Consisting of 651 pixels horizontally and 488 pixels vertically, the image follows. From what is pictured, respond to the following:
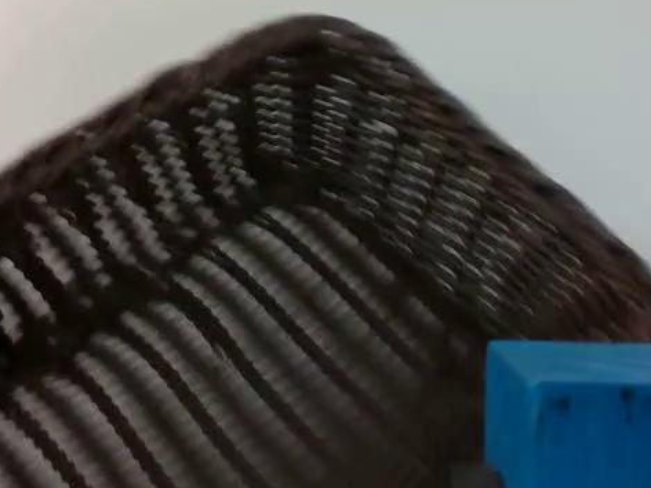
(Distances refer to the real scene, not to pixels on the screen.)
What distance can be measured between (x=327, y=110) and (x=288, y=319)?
0.115 meters

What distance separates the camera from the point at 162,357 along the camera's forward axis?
44.9cm

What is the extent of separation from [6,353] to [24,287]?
0.040 metres

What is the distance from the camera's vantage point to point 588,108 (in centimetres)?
52.6

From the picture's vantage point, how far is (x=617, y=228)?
0.478 metres

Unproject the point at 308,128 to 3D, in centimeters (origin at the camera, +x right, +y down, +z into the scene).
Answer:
(-1.0, -6.4, 47.4)

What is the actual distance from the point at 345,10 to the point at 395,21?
3.6cm

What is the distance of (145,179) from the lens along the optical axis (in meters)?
0.448

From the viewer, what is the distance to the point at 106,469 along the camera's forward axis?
420 millimetres

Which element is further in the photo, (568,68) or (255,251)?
(568,68)

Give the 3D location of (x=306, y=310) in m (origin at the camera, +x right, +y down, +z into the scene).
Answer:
(-0.010, 0.036, 0.456)

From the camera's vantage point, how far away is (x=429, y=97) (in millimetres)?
429

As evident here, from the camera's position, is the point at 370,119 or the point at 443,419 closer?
the point at 443,419

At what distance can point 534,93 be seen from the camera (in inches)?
21.09

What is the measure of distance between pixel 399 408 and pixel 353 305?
2.55 inches

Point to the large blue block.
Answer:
(644,469)

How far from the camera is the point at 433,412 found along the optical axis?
0.416m

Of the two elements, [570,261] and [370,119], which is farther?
[370,119]
